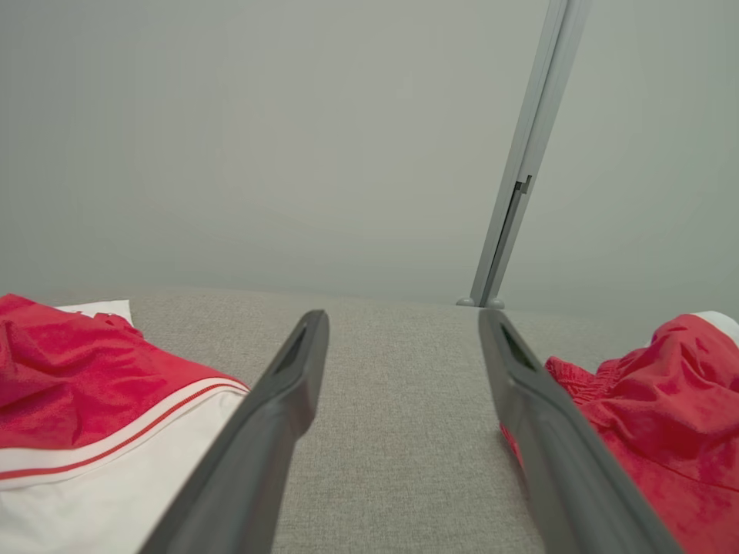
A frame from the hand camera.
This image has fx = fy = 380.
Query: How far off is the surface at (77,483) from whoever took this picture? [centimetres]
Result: About 19.6 cm
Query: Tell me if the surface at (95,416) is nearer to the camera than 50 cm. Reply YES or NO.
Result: YES
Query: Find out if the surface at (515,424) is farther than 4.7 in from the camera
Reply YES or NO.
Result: NO
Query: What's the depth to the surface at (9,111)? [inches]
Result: About 22.9 in
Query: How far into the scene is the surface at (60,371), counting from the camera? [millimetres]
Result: About 228 mm
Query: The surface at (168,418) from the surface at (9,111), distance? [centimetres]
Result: About 62.2 cm
